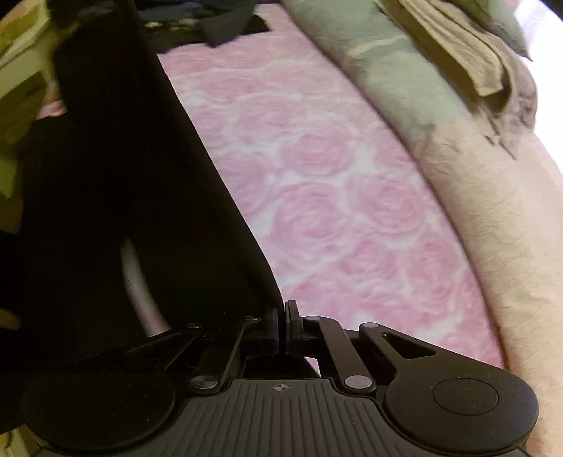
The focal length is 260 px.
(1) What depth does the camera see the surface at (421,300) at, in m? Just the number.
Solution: 0.308
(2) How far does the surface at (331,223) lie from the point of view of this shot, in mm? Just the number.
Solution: 331
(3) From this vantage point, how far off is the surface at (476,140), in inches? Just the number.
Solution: 13.0
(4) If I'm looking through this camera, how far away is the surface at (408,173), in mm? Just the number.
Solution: 383
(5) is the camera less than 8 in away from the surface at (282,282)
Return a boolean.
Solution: False
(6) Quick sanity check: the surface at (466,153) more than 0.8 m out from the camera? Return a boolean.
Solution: False
